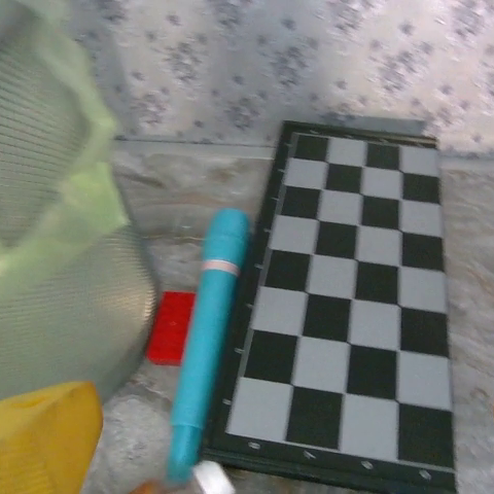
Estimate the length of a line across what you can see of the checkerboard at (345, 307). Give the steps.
Actual span ≈ 17.6 cm
Edges: (238, 295), (445, 319)
Span in pixels = √((445 − 238)² + (319 − 295)²) = 208 px
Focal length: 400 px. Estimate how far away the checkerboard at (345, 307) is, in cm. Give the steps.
Depth = focal length × actual span ÷ span in pixels = 400 × 17.6 ÷ 208 = 33.8 cm
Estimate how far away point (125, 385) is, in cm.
34.4
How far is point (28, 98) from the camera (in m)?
0.156
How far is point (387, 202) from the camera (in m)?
0.403
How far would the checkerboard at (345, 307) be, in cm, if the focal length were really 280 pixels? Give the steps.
Depth = focal length × actual span ÷ span in pixels = 280 × 17.6 ÷ 208 = 23.7 cm
